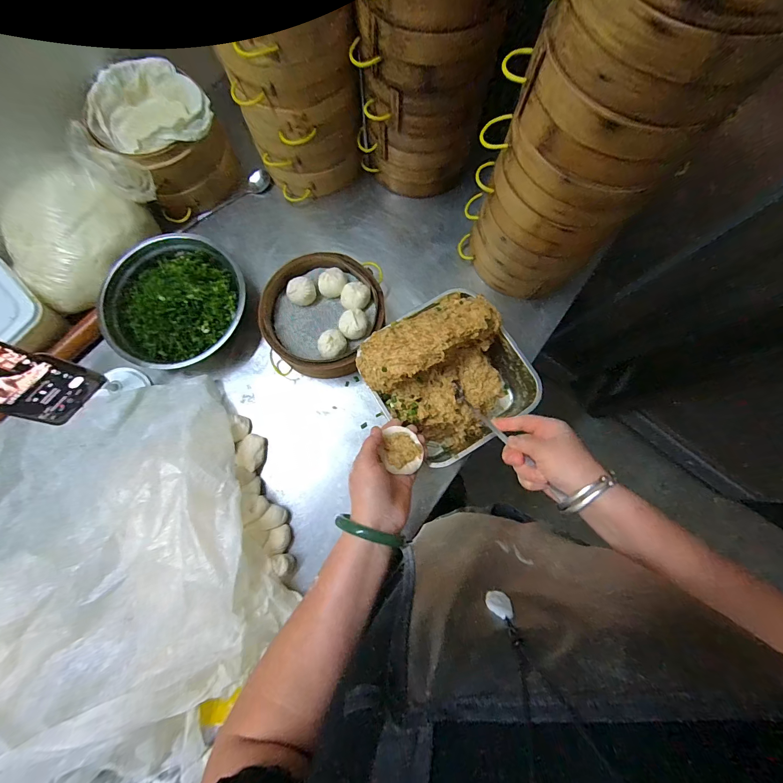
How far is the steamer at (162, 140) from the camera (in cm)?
56.2
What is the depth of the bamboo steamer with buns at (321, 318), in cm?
53.8
